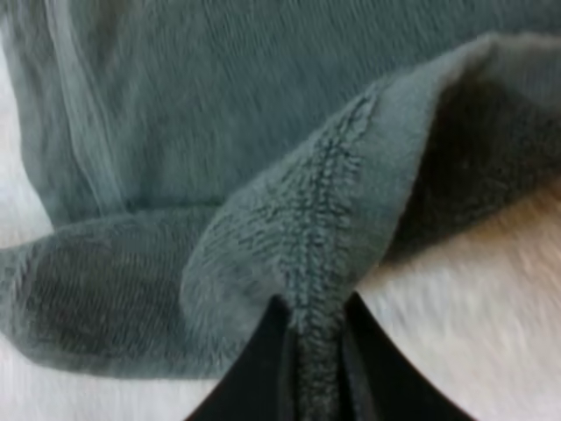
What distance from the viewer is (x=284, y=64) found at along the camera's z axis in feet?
0.482

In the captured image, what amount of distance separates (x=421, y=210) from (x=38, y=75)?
16.0 cm

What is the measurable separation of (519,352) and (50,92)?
18.9 centimetres

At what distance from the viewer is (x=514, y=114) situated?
0.112 m

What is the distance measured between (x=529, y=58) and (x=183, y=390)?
0.513ft

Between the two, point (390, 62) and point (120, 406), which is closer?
point (390, 62)

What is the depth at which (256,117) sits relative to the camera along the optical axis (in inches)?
6.16

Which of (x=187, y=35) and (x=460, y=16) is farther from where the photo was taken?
(x=187, y=35)

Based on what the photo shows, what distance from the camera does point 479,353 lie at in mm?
173

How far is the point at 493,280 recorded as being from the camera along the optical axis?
0.545 ft

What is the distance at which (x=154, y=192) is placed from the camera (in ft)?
0.611

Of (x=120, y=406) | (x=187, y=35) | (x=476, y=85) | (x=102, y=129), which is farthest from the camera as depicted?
(x=120, y=406)

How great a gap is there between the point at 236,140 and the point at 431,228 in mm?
68

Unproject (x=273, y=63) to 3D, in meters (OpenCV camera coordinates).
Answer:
(-0.004, -0.043, 0.149)

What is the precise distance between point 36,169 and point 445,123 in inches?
7.21

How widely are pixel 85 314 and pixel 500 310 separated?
5.26 inches

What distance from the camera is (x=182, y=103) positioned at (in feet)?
0.559

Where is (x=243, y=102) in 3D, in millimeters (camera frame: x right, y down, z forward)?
(-13, -34, 158)

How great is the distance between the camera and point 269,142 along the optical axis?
0.155m

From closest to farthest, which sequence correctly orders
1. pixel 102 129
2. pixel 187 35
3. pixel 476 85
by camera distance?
pixel 476 85, pixel 187 35, pixel 102 129

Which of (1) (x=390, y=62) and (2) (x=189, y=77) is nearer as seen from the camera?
(1) (x=390, y=62)

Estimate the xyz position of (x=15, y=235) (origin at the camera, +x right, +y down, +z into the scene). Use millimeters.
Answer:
(-164, 10, 325)

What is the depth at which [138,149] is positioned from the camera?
0.599 feet
